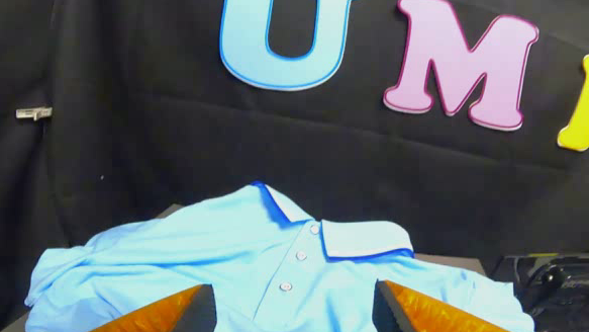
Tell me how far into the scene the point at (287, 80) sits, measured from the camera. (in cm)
70.3

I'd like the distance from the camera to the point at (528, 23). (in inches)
22.3

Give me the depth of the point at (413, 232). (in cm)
81.6

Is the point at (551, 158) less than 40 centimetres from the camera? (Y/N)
N

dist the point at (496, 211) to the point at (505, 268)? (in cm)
27.1

